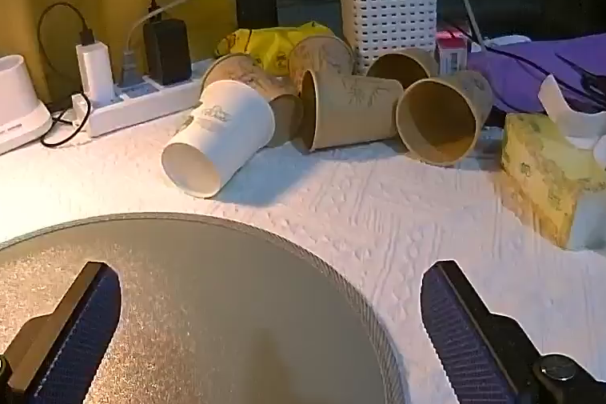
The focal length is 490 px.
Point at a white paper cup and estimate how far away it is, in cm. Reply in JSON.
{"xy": [234, 122], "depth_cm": 40.3}
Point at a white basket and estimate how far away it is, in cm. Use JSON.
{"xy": [385, 17], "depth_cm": 55.1}
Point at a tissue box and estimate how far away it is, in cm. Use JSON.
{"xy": [572, 194], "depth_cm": 28.7}
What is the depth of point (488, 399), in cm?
7.4
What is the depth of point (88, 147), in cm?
49.3
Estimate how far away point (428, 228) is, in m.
0.344
